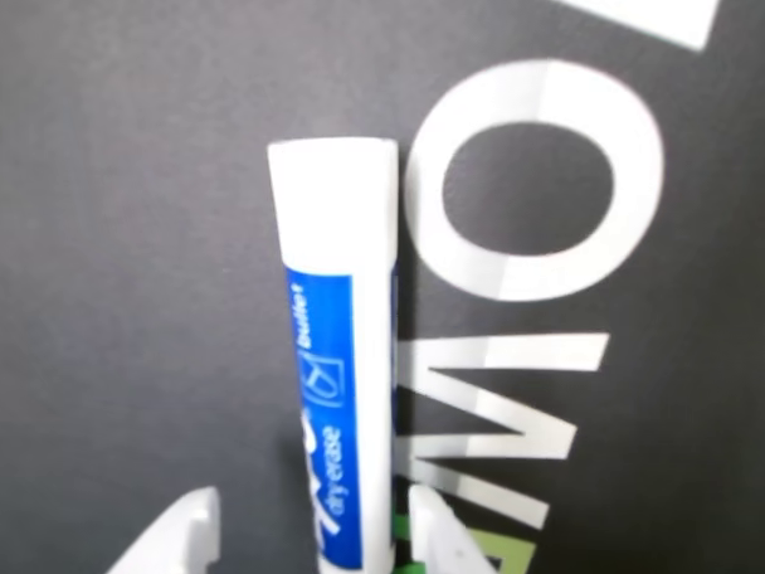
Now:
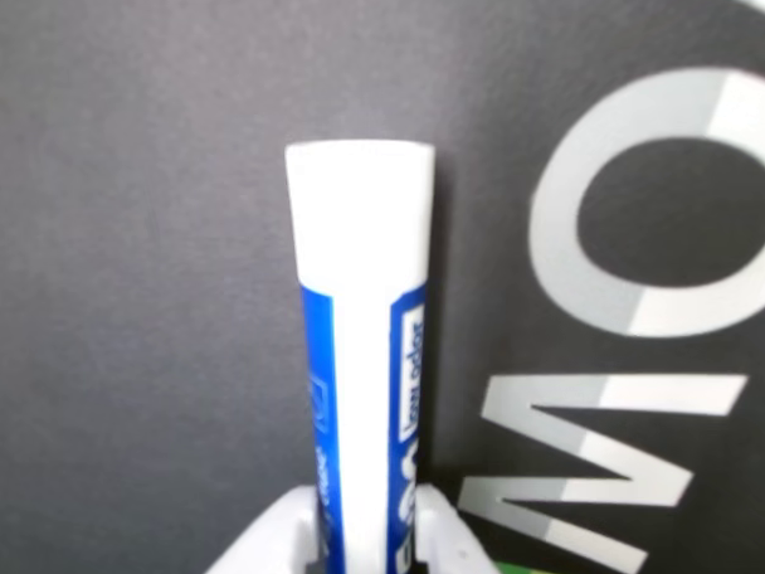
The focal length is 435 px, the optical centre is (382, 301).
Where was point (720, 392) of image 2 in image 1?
[588, 349]
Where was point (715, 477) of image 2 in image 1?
[595, 430]
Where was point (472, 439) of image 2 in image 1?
hidden
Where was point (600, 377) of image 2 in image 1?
[482, 339]
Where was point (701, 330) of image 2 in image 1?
[562, 293]
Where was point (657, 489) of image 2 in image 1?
[548, 442]
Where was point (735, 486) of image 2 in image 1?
[619, 438]
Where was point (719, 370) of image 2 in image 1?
[583, 329]
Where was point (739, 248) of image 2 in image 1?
[583, 218]
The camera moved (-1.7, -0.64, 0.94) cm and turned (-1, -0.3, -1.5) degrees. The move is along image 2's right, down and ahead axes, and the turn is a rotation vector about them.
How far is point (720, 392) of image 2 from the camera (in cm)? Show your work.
In image 1: (588, 349)
Lens distortion: small
Corrected for the turn = (588, 349) rotated by (1, 0.3, 1.5) degrees = (589, 347)
Disparity in x = 589 − 720 = -131 px
Pixels from centre = 589 − 382 = 207 px
Depth = (focal length × move right − pixels from centre × move ahead) ÷ disparity = (435 × (-1.7) − 207 × 0.94) ÷ (-131) = (-739.5 − 194.58) ÷ (-131) = -934.08 ÷ (-131) = 7.1 cm
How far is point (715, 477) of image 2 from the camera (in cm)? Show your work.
In image 1: (595, 430)
Lens distortion: small
Corrected for the turn = (595, 430) rotated by (1, 0.3, 1.5) degrees = (593, 428)
Disparity in x = 593 − 715 = -122 px
Pixels from centre = 593 − 382 = 211 px
Depth = (focal length × move right − pixels from centre × move ahead) ÷ disparity = (435 × (-1.7) − 211 × 0.94) ÷ (-122) = (-739.5 − 198.34) ÷ (-122) = -937.84 ÷ (-122) = 7.7 cm
